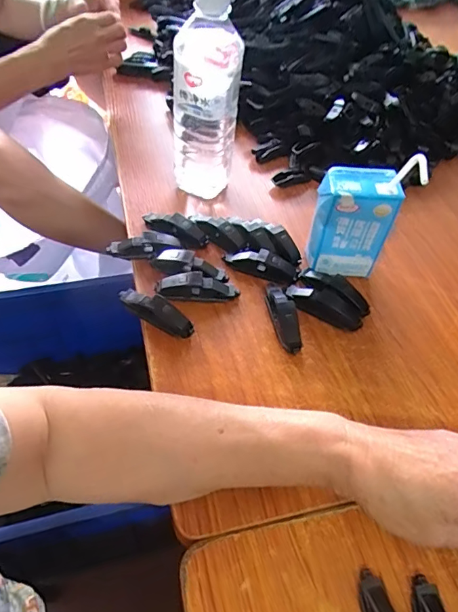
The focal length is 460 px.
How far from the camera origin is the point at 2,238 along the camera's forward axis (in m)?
1.074

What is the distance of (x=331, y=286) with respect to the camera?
45.8 cm

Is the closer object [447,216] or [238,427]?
[238,427]

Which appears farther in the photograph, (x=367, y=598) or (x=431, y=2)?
(x=431, y=2)

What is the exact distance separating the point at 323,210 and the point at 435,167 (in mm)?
307

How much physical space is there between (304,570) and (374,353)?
0.199 m

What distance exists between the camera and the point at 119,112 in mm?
686

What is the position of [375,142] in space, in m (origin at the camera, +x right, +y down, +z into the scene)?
(0.198, -0.222, 0.621)

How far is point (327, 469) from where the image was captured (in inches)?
11.85

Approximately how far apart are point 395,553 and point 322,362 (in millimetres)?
158

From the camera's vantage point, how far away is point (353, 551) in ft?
1.042

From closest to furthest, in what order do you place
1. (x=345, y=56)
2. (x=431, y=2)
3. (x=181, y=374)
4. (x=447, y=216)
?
(x=181, y=374)
(x=447, y=216)
(x=345, y=56)
(x=431, y=2)

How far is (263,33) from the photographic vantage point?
70.2 cm

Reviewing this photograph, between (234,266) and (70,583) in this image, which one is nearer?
(234,266)

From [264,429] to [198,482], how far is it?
0.057m

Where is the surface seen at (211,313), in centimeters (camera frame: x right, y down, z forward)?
(-1.7, 0.7, 44.5)

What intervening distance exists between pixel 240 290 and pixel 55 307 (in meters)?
0.505

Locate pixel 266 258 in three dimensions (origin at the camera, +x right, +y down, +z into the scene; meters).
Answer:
(0.039, -0.048, 0.472)

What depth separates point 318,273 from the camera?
474 mm

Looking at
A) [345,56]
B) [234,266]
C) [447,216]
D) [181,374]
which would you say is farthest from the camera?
[345,56]

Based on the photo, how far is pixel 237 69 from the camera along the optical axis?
1.492 ft

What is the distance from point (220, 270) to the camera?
18.39 inches

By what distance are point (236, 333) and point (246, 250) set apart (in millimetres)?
100
